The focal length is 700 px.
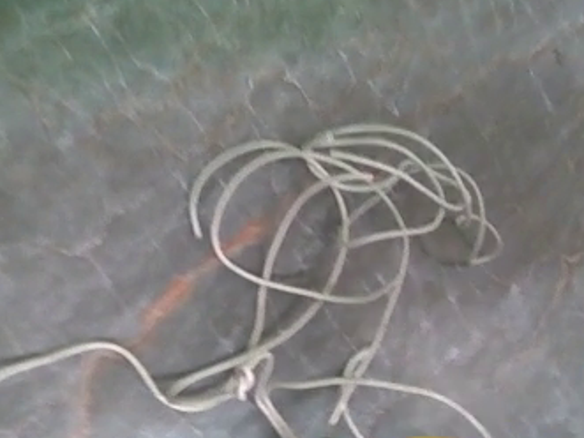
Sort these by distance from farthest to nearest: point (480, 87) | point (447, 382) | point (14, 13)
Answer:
1. point (480, 87)
2. point (447, 382)
3. point (14, 13)

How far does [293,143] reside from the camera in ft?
0.798

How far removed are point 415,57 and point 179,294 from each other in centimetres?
13.6

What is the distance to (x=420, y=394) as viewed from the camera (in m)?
0.266

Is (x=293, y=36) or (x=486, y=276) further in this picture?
(x=486, y=276)

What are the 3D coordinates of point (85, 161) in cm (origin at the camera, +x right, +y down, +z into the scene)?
(-6.1, -1.7, 20.0)

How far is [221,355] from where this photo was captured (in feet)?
0.723

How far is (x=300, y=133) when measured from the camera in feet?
0.804

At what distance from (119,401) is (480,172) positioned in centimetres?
17.4

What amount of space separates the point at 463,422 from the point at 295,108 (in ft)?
0.447

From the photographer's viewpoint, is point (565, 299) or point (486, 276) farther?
point (565, 299)

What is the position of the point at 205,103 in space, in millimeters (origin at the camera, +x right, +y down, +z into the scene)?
(-28, -38, 225)

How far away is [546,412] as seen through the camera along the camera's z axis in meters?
0.304

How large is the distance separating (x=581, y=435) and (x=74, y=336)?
228 millimetres

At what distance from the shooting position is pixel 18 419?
0.599 feet

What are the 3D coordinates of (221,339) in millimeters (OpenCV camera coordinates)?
(-23, 38, 221)

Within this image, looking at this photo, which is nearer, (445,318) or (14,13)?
(14,13)

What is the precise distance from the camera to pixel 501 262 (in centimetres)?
29.7

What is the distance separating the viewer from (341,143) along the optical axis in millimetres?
255

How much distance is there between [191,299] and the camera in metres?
0.216

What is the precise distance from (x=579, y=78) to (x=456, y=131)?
8.6cm

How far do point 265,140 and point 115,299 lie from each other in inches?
2.95

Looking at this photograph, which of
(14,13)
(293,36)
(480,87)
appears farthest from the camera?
(480,87)
